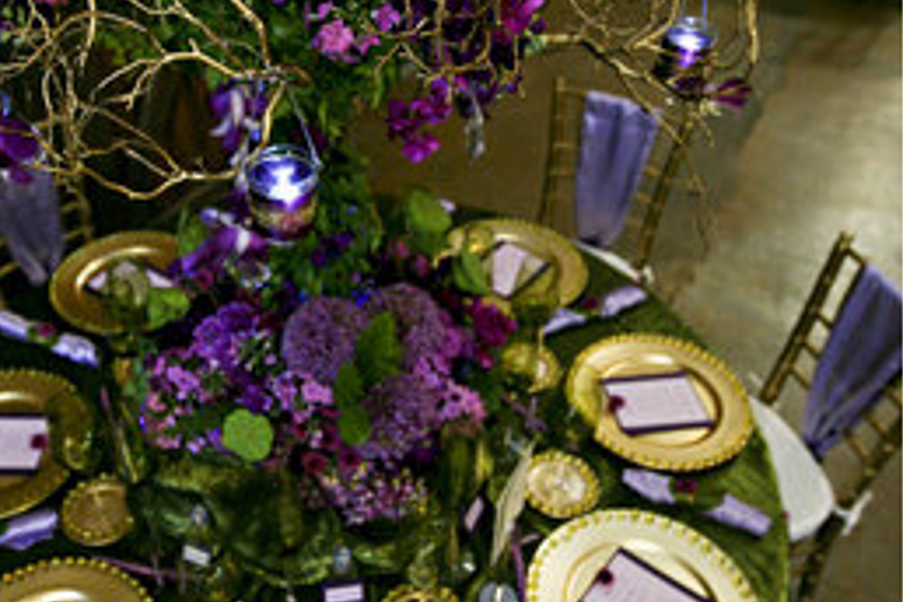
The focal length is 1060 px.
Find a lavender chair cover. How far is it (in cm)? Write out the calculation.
Pixel: (855, 362)
Endpoints: (817, 453), (887, 281)
Size in pixels = √((887 − 817)² + (453 − 281)²) = 186 px
Physical size ≈ 31.5 cm
Depth = focal length × physical size / size in pixels = 1060 × 31.5 / 186 = 179.5 cm
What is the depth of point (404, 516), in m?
1.326
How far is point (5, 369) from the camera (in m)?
1.729
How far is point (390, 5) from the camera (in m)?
1.101
